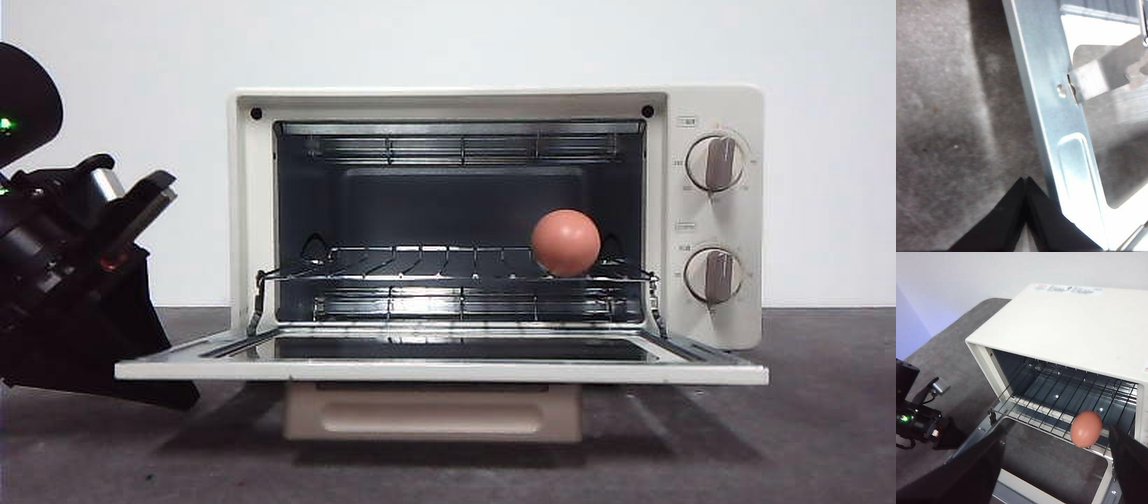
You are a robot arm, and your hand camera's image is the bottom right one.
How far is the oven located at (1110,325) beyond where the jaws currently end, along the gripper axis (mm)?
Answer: approximately 244 millimeters
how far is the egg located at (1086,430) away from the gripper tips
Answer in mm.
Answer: approximately 223 millimeters
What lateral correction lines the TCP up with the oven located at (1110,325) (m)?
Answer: 0.08 meters right
